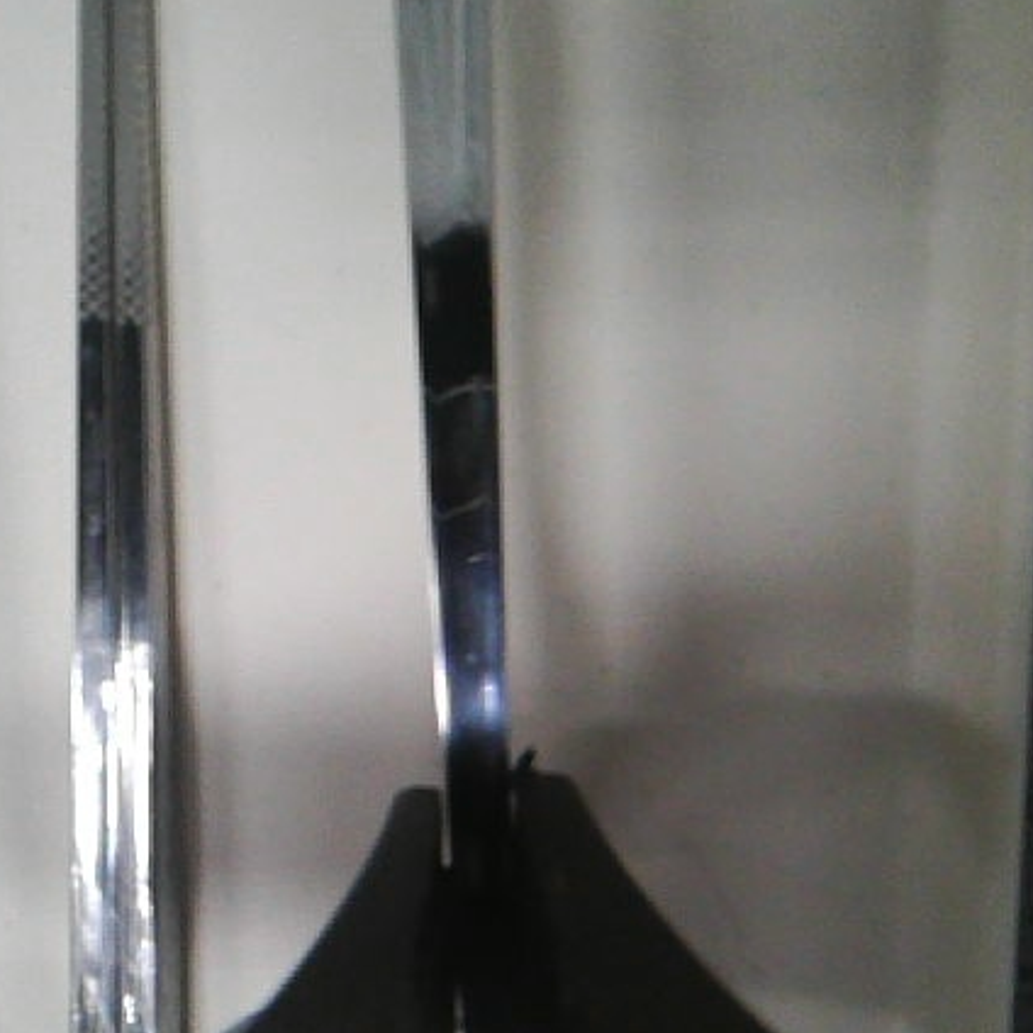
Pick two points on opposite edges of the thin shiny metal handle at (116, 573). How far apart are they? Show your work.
True span ≈ 1.0 cm
Endpoints: (79, 573), (166, 573)
Span in the image = 166 − 79 = 87 px
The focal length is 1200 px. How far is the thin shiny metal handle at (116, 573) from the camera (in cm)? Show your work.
Depth = focal length × true span / span in the image = 1200 × 1.0 / 87 = 13.8 cm
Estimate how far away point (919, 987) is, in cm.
12.7
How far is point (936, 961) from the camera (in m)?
0.127
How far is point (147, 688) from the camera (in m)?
0.139
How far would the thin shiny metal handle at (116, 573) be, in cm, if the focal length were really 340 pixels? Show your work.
Depth = focal length × true span / span in the image = 340 × 1.0 / 87 = 3.9 cm
